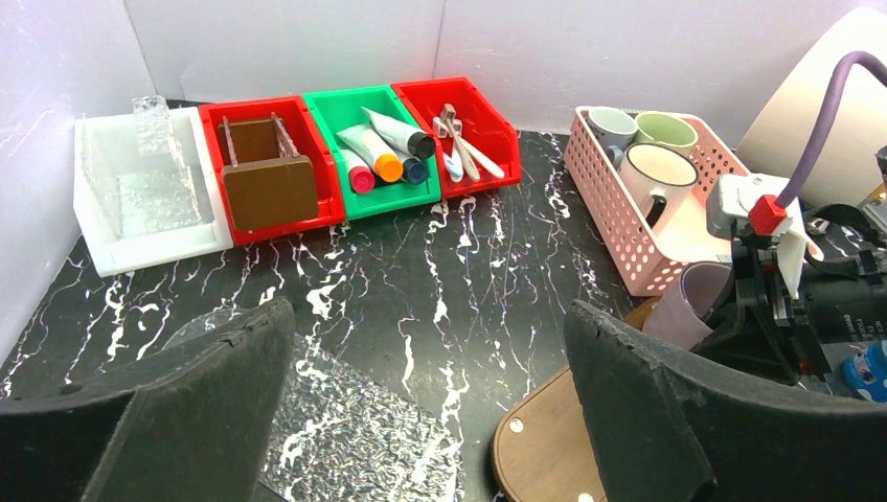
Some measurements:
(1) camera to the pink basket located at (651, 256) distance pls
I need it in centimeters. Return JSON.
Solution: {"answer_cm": 48.4}
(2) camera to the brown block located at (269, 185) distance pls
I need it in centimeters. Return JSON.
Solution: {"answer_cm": 40.9}
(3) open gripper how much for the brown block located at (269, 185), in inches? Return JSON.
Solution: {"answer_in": 3.0}
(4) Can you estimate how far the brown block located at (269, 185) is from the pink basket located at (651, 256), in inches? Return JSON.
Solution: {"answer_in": 15.6}
